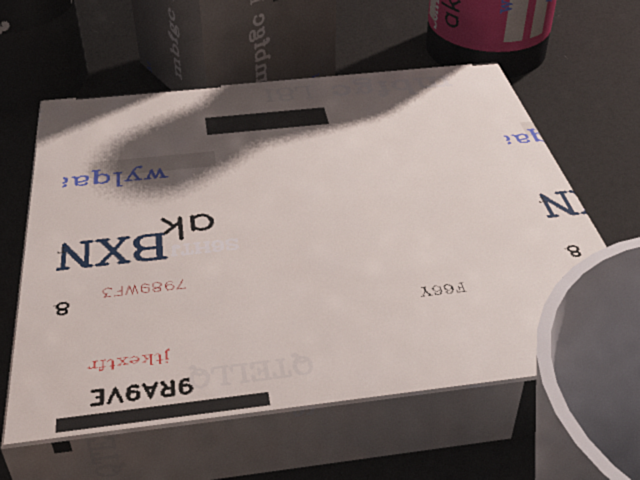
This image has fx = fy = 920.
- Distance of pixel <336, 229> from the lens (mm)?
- 315 millimeters
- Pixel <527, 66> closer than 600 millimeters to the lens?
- yes
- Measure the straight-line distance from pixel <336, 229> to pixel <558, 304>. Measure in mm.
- 120 millimeters
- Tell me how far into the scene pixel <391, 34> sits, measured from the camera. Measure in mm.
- 475 millimeters
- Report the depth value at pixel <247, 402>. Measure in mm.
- 259 millimeters
